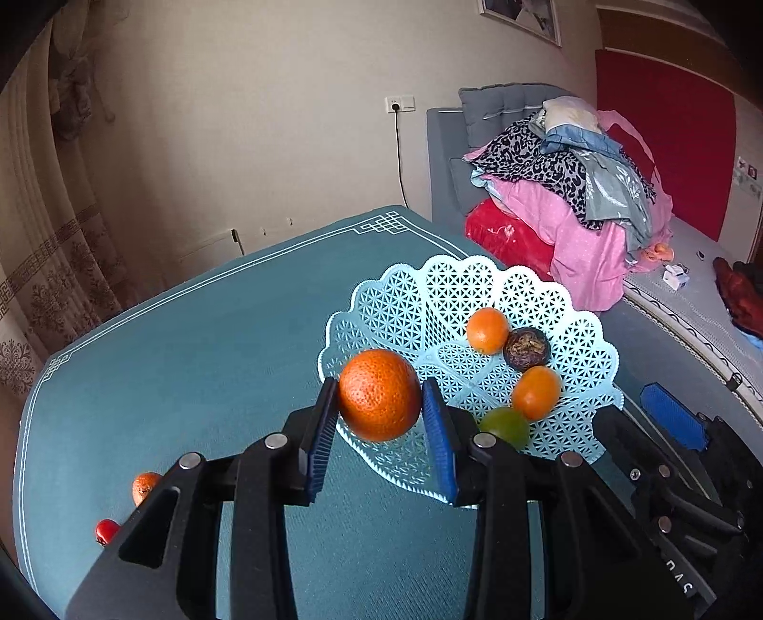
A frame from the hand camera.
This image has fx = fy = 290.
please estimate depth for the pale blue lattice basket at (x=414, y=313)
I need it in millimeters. The depth is 265mm.
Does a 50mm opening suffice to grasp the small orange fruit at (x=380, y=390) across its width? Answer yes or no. Yes
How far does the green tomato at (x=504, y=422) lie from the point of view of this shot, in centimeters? Roughly 16.3cm.
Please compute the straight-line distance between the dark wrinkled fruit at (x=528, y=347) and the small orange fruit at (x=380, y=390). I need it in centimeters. 16.0cm
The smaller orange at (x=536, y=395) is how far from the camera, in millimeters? Looks like 176mm.
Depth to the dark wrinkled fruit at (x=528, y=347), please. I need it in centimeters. The camera is 21.3cm from the dark wrinkled fruit at (x=528, y=347).
